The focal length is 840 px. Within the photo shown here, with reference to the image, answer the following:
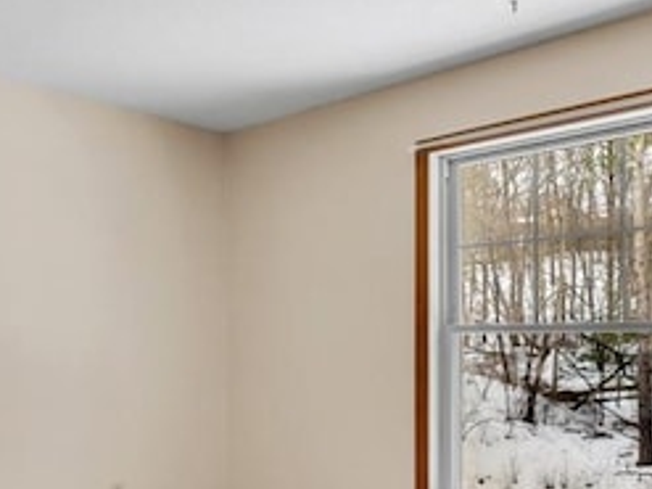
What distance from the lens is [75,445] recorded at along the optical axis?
4045 mm

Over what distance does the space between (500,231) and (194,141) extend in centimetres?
189

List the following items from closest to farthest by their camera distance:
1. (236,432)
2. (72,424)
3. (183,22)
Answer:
(183,22) < (72,424) < (236,432)

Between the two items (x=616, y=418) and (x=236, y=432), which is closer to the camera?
(x=616, y=418)

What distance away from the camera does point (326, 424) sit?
434 cm

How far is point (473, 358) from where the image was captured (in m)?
3.97

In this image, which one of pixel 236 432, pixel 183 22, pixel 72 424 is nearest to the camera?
pixel 183 22

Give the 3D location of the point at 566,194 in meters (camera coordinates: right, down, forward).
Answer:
(1.01, -0.20, 3.74)

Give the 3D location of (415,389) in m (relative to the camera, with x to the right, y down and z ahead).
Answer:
(0.42, 0.70, 3.98)

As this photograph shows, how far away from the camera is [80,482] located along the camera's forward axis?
13.2 feet

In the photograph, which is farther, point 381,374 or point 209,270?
point 209,270

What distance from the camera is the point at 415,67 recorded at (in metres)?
3.96

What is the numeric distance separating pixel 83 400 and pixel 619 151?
2722mm

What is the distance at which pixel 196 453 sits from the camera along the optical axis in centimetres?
467

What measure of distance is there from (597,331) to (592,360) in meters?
0.14

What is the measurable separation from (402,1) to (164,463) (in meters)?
2.71

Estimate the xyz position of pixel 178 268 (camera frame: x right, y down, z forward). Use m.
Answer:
(-0.84, 0.14, 4.68)

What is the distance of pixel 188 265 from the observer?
474 centimetres

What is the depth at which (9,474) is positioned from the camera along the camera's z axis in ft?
12.2

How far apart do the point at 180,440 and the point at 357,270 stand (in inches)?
55.1

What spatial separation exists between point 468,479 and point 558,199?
1335mm

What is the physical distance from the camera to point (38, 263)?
398 cm

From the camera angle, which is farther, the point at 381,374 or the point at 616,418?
the point at 381,374
